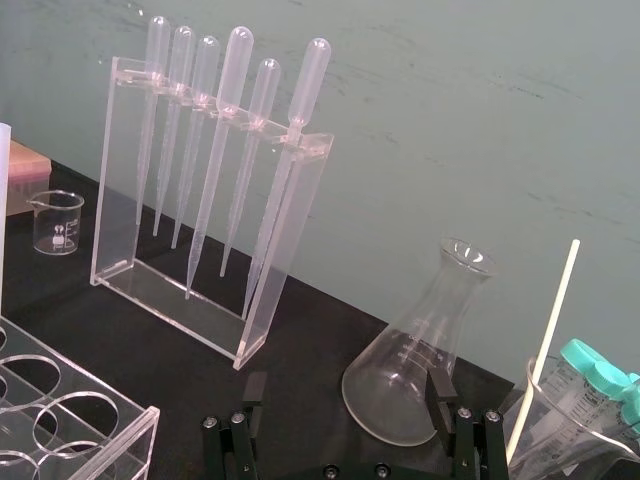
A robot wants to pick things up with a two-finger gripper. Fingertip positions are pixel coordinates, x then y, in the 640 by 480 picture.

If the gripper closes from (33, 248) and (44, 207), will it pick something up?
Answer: Yes

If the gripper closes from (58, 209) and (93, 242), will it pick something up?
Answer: Yes

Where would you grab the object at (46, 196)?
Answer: [[14, 225], [94, 228]]

